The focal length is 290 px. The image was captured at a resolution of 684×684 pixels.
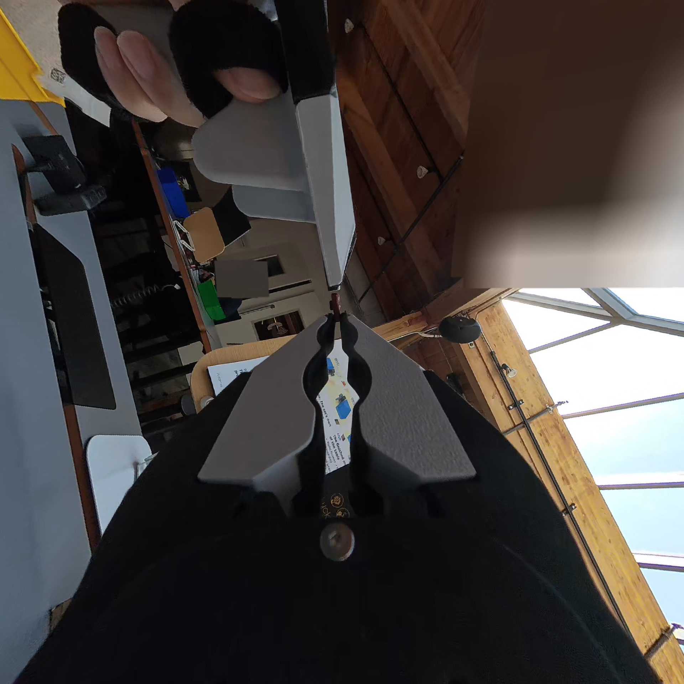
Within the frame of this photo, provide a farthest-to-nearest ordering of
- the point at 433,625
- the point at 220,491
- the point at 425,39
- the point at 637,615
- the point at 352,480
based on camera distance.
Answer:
the point at 637,615 > the point at 425,39 > the point at 352,480 > the point at 220,491 > the point at 433,625

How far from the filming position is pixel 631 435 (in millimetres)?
3075

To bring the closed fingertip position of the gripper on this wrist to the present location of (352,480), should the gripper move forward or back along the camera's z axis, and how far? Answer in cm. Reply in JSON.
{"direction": "forward", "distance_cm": 12.7}

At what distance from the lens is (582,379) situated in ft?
10.893

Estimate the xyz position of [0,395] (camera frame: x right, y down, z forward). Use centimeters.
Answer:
(-28.9, 4.6, 24.3)

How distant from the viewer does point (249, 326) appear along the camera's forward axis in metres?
4.721

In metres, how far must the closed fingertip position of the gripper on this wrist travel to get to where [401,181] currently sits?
4.270

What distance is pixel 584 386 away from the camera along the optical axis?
3.324m

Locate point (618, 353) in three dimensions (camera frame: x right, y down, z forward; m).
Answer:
(2.925, 0.119, 3.030)

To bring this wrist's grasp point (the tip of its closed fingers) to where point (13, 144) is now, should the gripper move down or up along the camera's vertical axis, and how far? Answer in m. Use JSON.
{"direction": "up", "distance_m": 0.253}

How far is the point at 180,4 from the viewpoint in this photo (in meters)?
0.098

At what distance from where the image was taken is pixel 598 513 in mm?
3143

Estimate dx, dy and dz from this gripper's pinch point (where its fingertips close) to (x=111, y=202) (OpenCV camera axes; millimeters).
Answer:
(-1596, -954, 1837)

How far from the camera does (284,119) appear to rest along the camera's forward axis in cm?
10.9

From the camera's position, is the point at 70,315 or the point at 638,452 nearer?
the point at 70,315

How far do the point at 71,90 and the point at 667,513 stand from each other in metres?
4.928

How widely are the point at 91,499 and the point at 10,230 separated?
1.034ft

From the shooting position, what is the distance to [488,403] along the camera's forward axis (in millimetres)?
3184

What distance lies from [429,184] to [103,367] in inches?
148.64

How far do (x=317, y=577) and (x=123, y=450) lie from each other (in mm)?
470

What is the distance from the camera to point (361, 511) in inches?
10.59

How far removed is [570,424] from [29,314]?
451.1 centimetres

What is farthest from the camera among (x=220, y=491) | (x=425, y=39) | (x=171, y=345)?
(x=425, y=39)

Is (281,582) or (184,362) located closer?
(281,582)

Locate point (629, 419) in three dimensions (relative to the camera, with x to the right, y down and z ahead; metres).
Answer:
(3.060, 0.825, 3.056)

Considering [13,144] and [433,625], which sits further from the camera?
[13,144]
